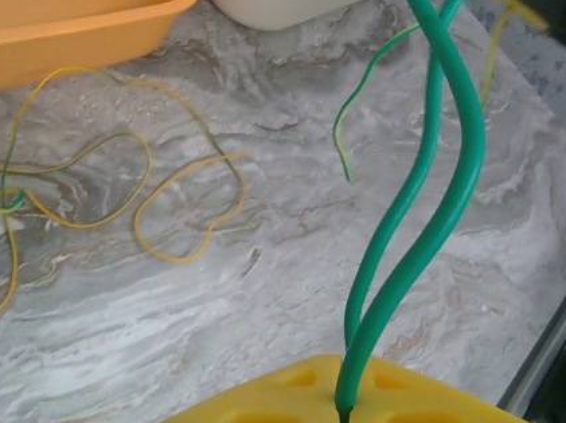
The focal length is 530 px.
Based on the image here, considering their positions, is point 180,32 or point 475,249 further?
point 475,249

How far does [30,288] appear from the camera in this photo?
0.297m

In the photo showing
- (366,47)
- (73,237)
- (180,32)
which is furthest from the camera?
(366,47)

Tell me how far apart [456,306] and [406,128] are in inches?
6.75

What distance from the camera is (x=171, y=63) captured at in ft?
1.316

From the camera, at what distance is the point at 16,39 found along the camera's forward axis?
0.902ft

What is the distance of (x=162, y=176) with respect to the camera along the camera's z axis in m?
0.358

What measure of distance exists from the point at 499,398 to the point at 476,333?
50mm

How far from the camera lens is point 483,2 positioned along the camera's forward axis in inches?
27.11

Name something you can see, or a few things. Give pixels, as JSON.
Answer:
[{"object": "doubled green cable", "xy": [393, 293]}]

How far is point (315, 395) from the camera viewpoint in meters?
0.076

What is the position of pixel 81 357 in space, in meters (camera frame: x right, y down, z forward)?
(-0.106, 0.077, 0.293)

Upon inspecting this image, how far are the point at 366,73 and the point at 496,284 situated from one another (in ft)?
0.746

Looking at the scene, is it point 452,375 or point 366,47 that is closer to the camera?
point 452,375

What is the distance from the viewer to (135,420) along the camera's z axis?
11.42 inches

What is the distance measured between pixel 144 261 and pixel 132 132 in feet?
0.300

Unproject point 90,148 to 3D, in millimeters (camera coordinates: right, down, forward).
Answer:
(-118, -40, 338)

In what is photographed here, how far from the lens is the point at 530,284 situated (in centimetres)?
46.7
